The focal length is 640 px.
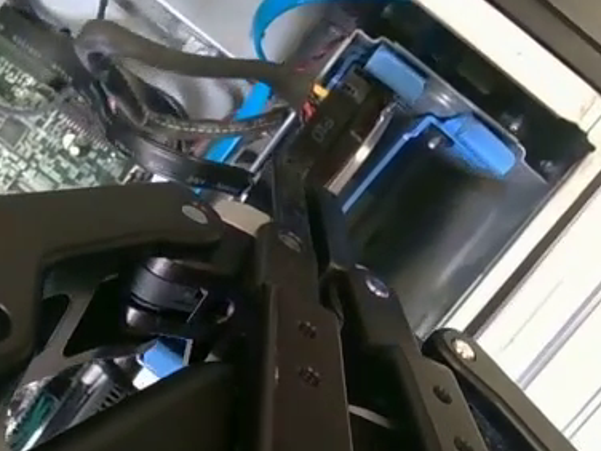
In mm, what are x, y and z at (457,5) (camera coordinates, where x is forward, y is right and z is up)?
(158, 38, 54)

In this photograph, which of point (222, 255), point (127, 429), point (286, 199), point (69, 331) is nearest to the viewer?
point (127, 429)

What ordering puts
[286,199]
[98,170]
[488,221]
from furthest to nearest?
[98,170] > [488,221] > [286,199]

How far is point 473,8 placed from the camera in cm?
15.8

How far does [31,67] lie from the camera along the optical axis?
1.005 ft

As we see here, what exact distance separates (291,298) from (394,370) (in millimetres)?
20

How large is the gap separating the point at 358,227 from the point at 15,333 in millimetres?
263

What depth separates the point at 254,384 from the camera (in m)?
0.081

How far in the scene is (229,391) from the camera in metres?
0.088

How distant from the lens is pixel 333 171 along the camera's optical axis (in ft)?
0.596

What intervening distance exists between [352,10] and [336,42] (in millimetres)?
11

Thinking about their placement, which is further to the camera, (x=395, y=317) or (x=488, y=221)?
(x=488, y=221)

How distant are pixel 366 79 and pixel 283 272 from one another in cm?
8.5

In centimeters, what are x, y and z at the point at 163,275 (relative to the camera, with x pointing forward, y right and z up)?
(10.5, -2.3, -0.8)

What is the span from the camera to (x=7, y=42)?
1.009ft

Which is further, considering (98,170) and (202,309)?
(98,170)

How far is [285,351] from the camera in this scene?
0.088 meters

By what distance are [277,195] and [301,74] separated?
1.66 inches

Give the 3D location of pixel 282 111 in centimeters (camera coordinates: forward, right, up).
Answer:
(18.3, -0.5, 3.3)

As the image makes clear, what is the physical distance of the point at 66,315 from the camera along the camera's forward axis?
9.3 cm

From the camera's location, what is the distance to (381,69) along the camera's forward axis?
169 millimetres

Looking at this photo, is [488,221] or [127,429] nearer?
[127,429]

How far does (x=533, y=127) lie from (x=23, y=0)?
25.4cm
